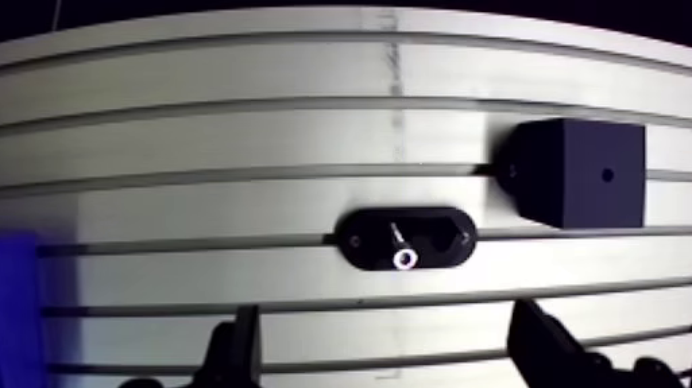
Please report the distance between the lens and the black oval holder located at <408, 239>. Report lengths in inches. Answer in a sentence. The camera sees the black oval holder located at <408, 239> at a depth of 14.2 in.
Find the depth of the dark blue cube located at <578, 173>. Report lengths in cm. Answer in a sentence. The dark blue cube located at <578, 173> sits 30.4 cm from the camera.
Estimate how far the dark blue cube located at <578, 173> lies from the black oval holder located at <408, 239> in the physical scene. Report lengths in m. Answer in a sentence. A string stretched from the black oval holder located at <408, 239> to the dark blue cube located at <578, 173> would measure 0.130 m.
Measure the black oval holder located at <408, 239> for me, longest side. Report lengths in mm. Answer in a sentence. At full length, the black oval holder located at <408, 239> measures close to 114 mm.
